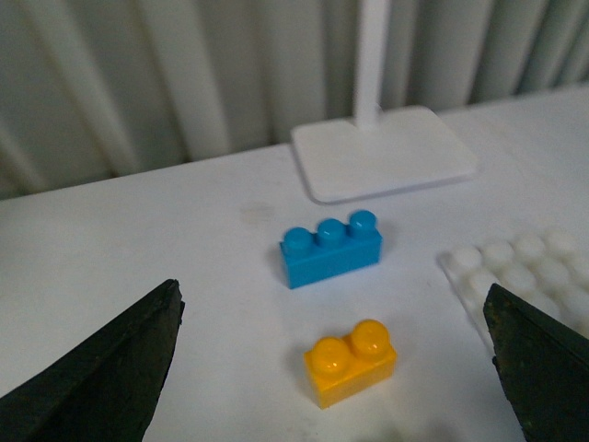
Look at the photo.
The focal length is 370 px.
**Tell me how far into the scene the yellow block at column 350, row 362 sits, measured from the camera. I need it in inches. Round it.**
10 inches.

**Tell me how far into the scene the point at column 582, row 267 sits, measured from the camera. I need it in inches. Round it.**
12 inches.

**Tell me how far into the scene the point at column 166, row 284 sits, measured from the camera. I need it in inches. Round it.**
4 inches.

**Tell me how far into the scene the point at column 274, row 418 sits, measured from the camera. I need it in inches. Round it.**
11 inches.

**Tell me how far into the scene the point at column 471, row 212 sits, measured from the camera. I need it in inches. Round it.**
15 inches.

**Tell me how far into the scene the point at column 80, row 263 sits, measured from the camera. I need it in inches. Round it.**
16 inches.

